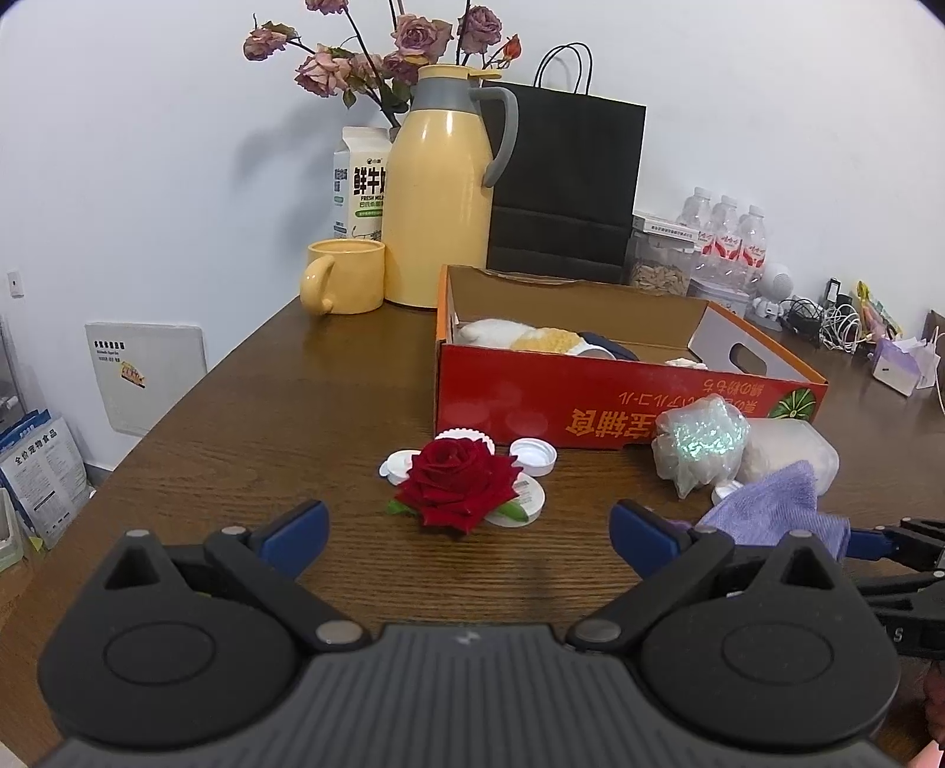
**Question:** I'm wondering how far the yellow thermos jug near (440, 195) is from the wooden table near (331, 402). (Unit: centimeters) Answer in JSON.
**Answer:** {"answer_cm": 29.1}

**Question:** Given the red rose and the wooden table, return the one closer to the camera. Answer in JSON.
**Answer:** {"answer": "red rose"}

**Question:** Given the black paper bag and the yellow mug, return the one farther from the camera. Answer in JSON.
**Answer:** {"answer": "black paper bag"}

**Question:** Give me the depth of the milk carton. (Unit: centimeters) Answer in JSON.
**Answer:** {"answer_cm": 53.8}

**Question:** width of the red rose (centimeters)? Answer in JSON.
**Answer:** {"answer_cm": 5.0}

